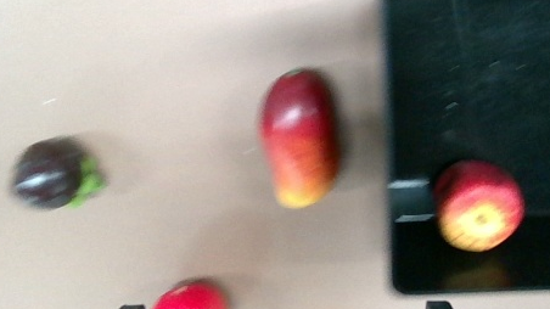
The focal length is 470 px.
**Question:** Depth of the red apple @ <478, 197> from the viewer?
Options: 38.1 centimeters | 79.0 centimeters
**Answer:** 38.1 centimeters

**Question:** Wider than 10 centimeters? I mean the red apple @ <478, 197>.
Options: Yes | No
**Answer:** No

